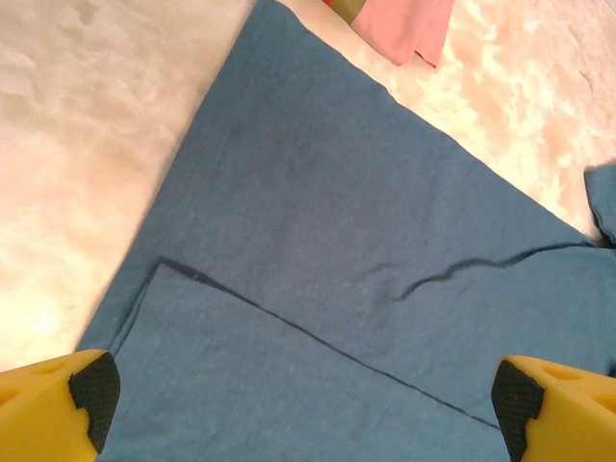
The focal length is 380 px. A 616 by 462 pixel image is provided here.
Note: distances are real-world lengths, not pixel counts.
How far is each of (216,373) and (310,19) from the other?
244 millimetres

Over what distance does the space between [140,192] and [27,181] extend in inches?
2.08

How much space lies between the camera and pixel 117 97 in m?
0.21

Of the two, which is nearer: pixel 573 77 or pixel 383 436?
pixel 383 436

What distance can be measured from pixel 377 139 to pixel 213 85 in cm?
12.3

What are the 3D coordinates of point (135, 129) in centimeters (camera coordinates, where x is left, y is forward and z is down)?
(9.4, 21.2, -5.9)

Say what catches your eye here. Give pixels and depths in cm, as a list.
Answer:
- blue shirt (318, 242): 25.3 cm

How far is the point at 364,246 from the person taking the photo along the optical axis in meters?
0.27

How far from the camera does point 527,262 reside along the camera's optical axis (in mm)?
339

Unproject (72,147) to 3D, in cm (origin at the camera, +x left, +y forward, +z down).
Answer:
(12.1, 19.8, -4.6)

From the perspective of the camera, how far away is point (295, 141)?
25.3 cm

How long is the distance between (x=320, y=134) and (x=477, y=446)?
27.0 cm

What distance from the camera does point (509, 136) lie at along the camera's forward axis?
0.34 m

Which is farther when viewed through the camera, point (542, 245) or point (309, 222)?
point (542, 245)

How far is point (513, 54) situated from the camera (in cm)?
35.6

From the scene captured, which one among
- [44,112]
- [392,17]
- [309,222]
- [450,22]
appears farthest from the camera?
[450,22]

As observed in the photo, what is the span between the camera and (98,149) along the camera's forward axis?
0.20 m

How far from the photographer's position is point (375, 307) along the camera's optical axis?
0.27 meters
